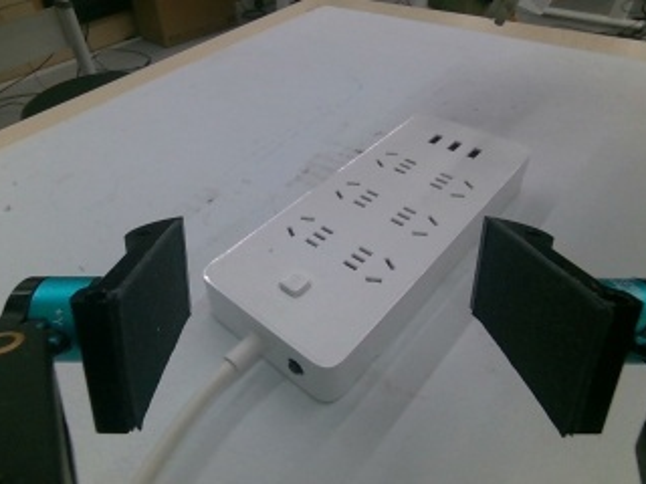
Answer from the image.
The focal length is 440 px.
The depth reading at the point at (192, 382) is 20.4 cm.
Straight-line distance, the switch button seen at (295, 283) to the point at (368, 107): 25.1 cm.
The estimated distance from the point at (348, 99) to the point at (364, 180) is 17.5 cm.
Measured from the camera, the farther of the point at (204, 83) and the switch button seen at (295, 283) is the point at (204, 83).
